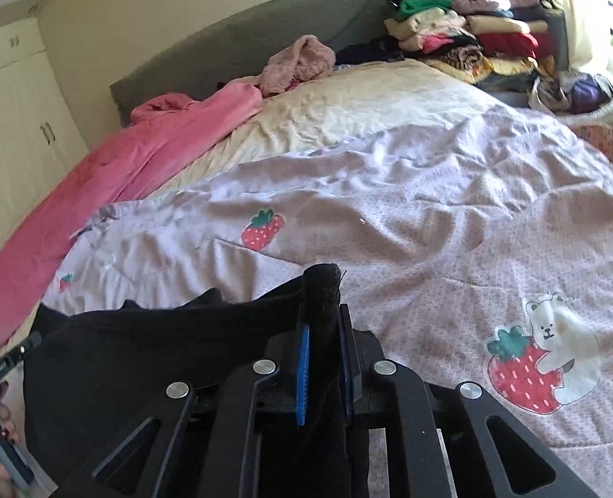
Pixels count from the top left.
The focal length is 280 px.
Pixel [294, 46] farther than pixel [429, 23] by?
A: 29.4 centimeters
B: 43.8 centimeters
C: 19.7 centimeters
D: 65.4 centimeters
Answer: A
Pixel [267, 6] farther than pixel [280, 160] by?
A: 58.2 centimeters
B: 86.0 centimeters
C: 127.1 centimeters
D: 187.8 centimeters
Answer: B
Pixel [201, 146] farther than pixel [486, 354] by?
A: 66.1 centimeters
B: 258.7 centimeters
C: 104.2 centimeters
D: 164.2 centimeters
Answer: A
